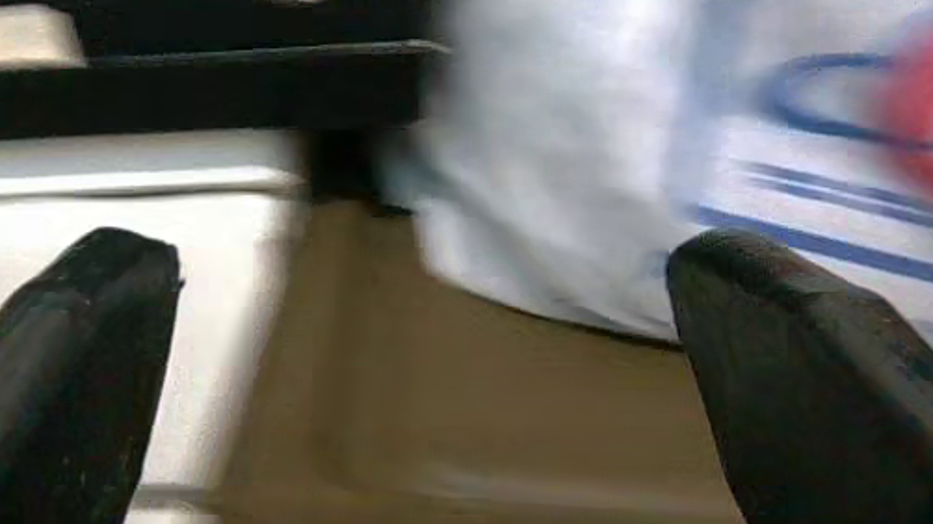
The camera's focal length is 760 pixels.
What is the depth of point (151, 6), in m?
0.253
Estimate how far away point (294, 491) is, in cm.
22.9
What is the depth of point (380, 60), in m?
0.265
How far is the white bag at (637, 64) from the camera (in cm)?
24.0
